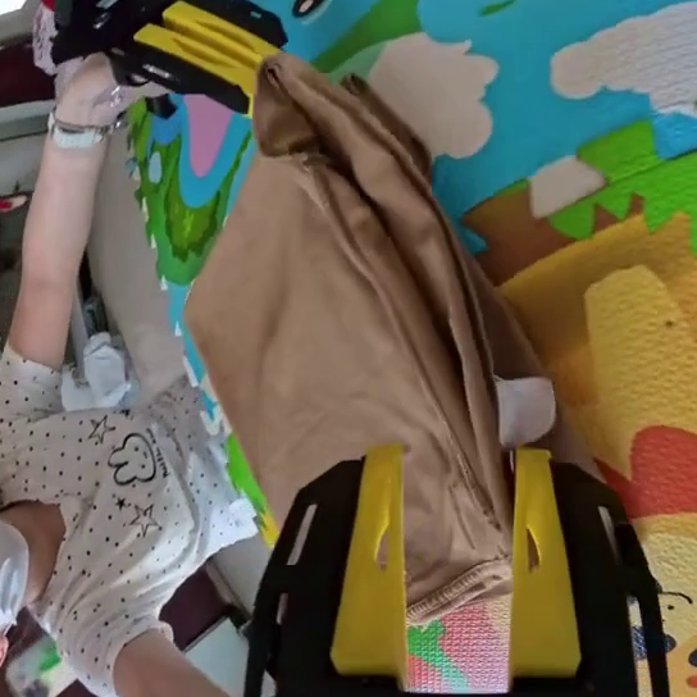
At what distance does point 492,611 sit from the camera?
0.234 meters

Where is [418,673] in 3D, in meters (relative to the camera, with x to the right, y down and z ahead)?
(0.056, 0.362, 0.294)

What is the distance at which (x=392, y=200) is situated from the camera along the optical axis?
0.712 ft

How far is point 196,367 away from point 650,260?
1.489ft

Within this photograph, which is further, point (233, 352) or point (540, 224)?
point (233, 352)

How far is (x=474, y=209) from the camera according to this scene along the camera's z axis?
0.727ft

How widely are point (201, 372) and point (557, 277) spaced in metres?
0.385

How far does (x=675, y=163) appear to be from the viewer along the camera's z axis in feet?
0.468

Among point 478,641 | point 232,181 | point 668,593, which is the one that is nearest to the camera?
point 668,593

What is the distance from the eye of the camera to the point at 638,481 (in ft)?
0.535

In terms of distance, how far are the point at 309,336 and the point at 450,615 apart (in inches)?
10.96

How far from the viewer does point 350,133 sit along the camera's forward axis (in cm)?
22.7

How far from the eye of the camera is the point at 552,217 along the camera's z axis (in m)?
0.192

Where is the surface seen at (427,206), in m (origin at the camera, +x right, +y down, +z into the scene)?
(0.041, -0.084, 0.208)

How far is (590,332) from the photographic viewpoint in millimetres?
183

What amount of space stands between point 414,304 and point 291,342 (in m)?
0.127

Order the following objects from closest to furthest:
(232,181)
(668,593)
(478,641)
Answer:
(668,593) → (478,641) → (232,181)

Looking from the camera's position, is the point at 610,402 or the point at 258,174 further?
the point at 258,174

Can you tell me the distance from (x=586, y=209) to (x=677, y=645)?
0.334 metres

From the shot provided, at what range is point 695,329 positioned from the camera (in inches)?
5.61

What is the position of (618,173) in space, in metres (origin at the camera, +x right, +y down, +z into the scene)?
(0.142, -0.115, 0.165)

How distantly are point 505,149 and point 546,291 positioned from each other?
97mm
